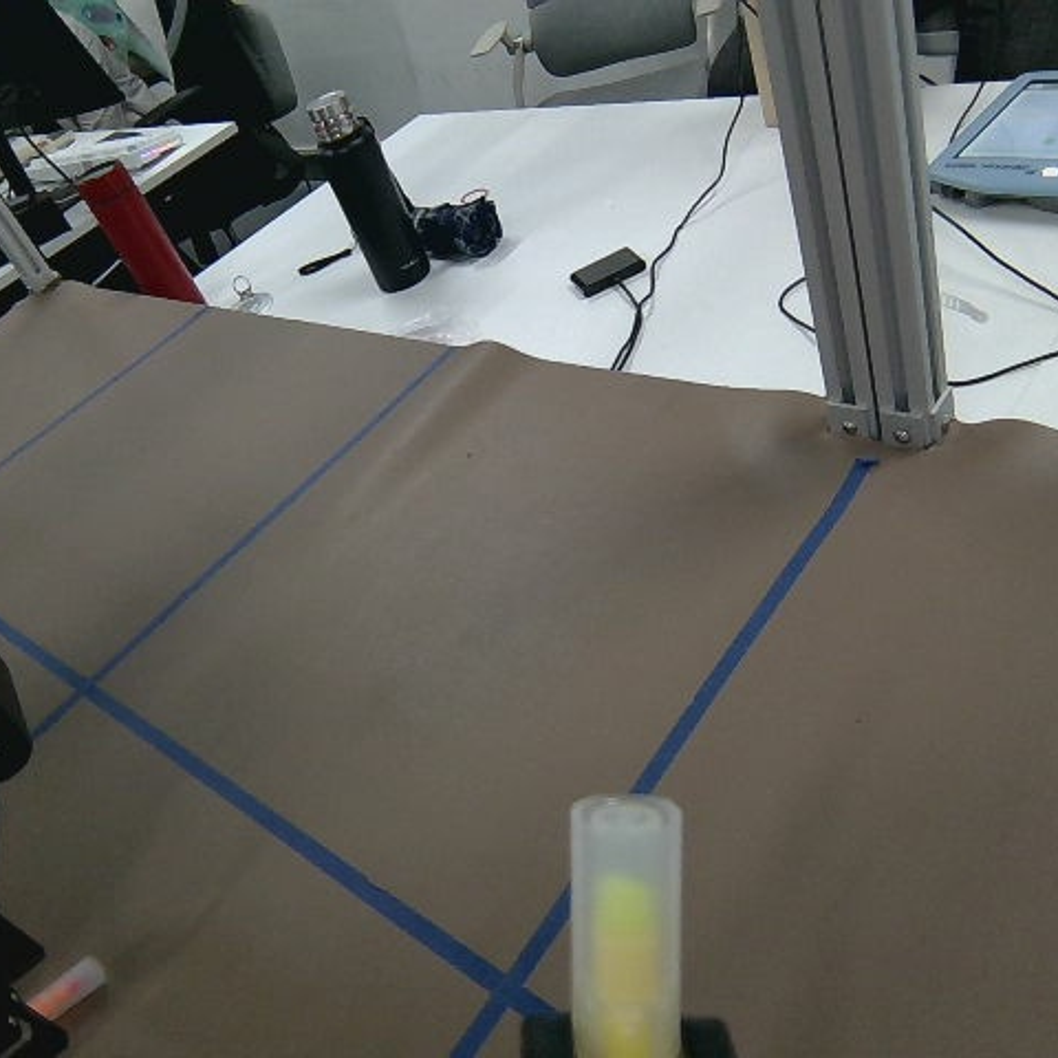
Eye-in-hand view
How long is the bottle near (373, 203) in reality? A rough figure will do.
roughly 9 inches
